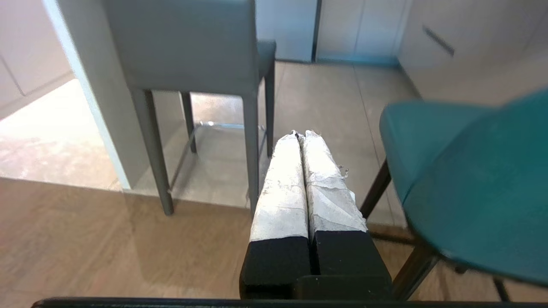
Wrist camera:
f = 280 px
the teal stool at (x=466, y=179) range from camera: 0.303 m
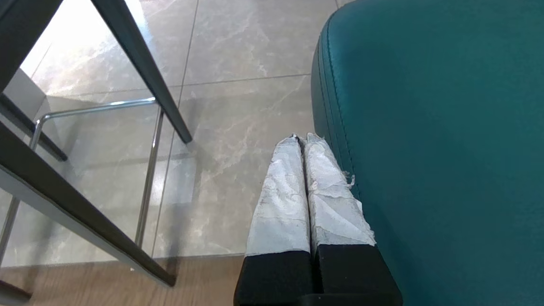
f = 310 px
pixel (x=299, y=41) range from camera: 1.191 m
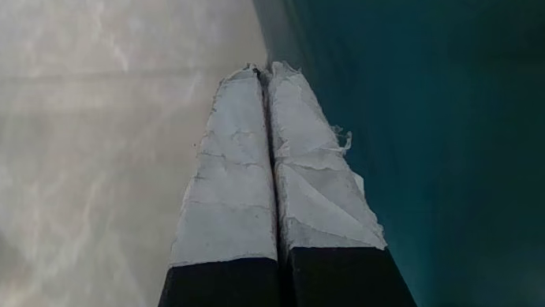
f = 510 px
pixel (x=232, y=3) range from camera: 1.056 m
